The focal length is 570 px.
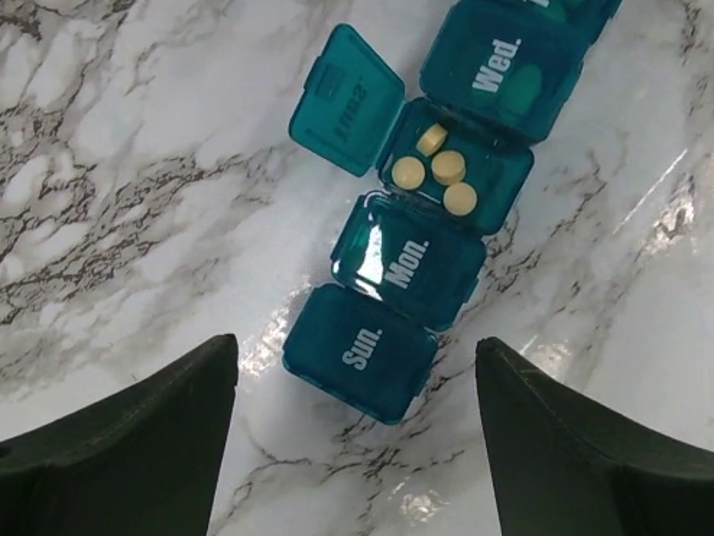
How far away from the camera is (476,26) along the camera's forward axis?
5.95 inches

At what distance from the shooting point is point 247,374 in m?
0.192

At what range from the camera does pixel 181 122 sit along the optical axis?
189 mm

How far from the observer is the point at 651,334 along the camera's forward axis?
0.574 ft

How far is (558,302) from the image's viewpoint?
178 millimetres

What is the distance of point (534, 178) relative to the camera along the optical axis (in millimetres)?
176

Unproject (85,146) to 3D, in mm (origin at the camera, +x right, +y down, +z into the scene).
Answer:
(-91, -41, 193)

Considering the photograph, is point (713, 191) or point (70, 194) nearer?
point (713, 191)

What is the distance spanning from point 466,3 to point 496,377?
0.327ft

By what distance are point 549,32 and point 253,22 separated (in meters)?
0.093

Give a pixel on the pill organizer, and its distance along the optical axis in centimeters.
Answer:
[456, 204], 17.2 centimeters

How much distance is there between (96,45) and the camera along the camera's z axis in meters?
0.191

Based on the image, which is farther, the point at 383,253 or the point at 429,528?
the point at 429,528

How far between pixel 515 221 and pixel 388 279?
0.160 ft

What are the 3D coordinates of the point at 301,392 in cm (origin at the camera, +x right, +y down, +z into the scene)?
(-1.8, 4.2, 19.0)

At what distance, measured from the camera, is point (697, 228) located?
17.1cm

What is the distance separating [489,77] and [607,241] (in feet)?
0.220
